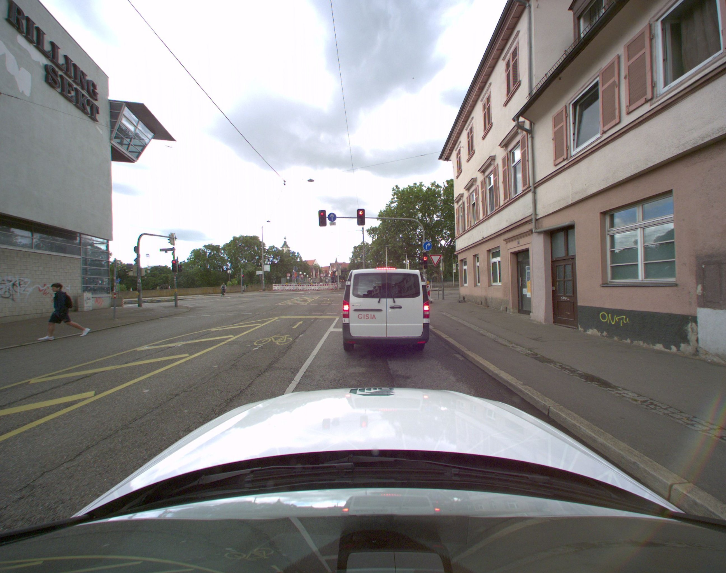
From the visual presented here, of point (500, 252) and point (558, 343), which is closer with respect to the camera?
point (558, 343)

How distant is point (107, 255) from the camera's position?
1931 cm

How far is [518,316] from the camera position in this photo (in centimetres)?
1047

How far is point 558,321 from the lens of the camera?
28.9 ft

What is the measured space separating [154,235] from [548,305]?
28895 millimetres

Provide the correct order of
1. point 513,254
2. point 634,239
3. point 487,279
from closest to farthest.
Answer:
point 634,239, point 513,254, point 487,279

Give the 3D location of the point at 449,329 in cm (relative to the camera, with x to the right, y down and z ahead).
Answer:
(247, 134, 819)

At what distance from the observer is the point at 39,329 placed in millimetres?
10745

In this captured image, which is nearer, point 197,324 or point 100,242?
point 197,324

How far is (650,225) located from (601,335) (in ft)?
9.00

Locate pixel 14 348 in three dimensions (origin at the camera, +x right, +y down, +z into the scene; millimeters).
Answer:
(-10203, 1803, 7831)

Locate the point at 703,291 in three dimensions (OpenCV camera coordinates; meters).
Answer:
(5.89, 0.11, 4.77)

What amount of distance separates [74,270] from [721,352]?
87.1 feet

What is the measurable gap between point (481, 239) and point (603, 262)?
7686mm

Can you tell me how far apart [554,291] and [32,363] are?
13.6 metres

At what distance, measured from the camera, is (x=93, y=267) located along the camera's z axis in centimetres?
1781

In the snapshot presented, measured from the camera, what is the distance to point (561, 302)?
341 inches

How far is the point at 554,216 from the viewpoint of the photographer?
27.8 feet

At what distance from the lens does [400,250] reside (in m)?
41.5

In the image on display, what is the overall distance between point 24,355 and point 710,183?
575 inches

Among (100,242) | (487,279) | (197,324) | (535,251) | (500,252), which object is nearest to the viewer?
(535,251)

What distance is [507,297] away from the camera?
38.8 ft

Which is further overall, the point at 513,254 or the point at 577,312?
the point at 513,254
